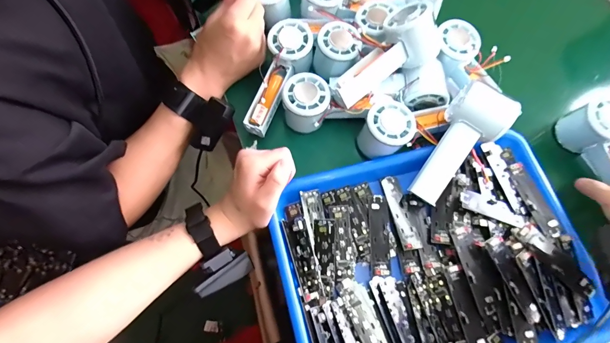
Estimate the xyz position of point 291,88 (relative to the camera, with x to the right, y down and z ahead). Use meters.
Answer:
(-0.016, -0.101, 0.404)

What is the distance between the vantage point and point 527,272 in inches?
14.10

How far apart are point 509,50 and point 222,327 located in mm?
1397

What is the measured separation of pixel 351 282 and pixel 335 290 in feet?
0.07

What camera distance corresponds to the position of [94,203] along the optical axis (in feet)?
1.09

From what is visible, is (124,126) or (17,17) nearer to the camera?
(17,17)

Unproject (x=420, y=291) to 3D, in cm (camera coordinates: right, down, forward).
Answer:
(12.6, 13.1, 36.3)

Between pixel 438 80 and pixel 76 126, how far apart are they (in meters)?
0.40

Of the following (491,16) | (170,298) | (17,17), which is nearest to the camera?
(17,17)

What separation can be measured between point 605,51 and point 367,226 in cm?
115.9

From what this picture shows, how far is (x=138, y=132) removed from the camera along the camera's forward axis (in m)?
0.42

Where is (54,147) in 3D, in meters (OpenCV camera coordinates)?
(-0.187, -0.018, 0.248)

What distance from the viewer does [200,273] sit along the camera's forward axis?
1.02 metres

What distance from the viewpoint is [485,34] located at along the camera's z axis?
4.137ft

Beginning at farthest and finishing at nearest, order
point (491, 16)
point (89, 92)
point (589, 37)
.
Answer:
1. point (491, 16)
2. point (589, 37)
3. point (89, 92)

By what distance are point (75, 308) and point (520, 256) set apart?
0.45m

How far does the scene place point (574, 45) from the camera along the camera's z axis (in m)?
1.10

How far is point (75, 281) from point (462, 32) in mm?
525

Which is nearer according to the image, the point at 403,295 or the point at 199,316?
the point at 403,295

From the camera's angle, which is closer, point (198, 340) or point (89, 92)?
point (89, 92)

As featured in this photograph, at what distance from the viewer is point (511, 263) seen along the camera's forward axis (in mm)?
358

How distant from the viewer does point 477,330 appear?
352mm

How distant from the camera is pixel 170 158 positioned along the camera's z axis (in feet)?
1.43
